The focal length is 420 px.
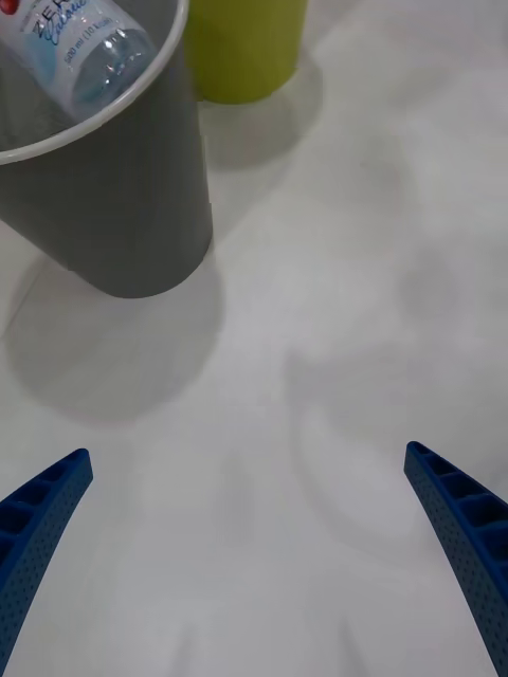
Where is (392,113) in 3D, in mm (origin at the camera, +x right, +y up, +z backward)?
(159, 259, -471)

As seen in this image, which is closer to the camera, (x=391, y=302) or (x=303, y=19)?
(x=391, y=302)

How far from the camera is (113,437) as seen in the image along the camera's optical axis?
1.282 feet

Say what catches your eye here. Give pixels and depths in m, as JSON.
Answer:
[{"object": "gray bin", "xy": [118, 213], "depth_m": 0.277}, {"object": "plastic bottle", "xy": [79, 48], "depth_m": 0.226}]

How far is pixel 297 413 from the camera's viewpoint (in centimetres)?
38.2

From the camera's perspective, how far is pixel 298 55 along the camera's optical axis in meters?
0.51

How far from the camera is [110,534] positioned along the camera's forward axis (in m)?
0.37

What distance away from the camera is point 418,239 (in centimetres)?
42.2

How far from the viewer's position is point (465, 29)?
0.50 m

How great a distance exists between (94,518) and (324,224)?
0.36m

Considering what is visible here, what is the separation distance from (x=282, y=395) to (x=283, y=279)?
0.12 m

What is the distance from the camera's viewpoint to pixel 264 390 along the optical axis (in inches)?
15.39

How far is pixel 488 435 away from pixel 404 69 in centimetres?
42.5

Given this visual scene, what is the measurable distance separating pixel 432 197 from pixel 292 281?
6.89 inches

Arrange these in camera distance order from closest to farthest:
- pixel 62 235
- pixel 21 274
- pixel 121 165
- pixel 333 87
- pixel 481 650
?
pixel 121 165 < pixel 62 235 < pixel 481 650 < pixel 21 274 < pixel 333 87

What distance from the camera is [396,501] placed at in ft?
1.16

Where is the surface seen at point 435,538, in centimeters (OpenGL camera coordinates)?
(15.1, -16.4, -34.0)

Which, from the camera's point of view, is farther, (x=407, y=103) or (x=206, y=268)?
(x=407, y=103)
